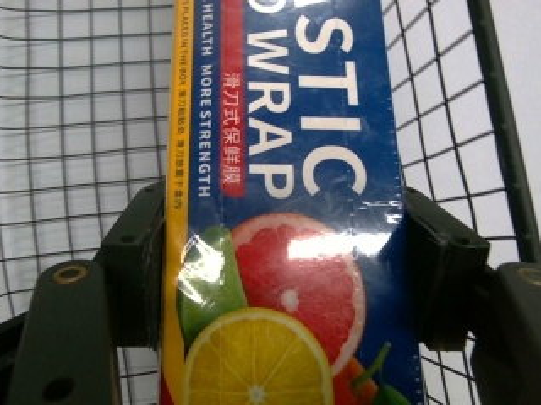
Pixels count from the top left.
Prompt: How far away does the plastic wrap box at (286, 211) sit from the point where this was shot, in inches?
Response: 3 inches

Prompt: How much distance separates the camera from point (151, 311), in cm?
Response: 8 centimetres

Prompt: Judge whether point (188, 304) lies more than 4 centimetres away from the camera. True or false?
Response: true

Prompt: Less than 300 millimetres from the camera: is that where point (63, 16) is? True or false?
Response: true

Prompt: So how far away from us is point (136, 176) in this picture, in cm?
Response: 16 centimetres

